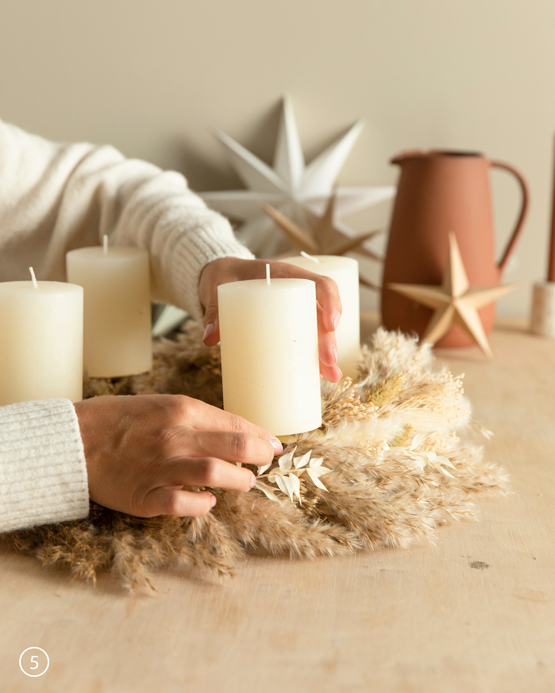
please estimate depth for the white pillar candle at column 270, row 353
Give it in millimeters.

Along the camera's viewing axis, the white pillar candle at column 270, row 353 is 651 mm out.

the depth at the wooden star ornament at column 454, row 300, in millimeters?

The camera sees the wooden star ornament at column 454, row 300 at a depth of 979 mm.

quick check: the dried flower wreath or the white folded paper star closer to cam?

Comparing how far the dried flower wreath and the white folded paper star are from the camera, the nearer is the dried flower wreath.

